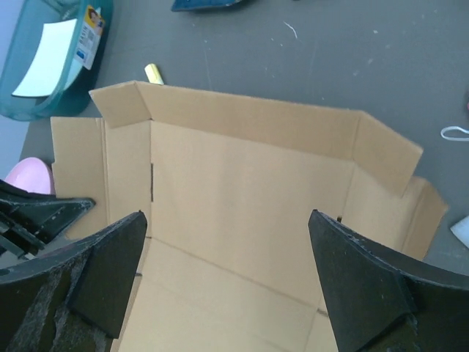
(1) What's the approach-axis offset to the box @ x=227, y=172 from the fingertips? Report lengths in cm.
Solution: 14.9 cm
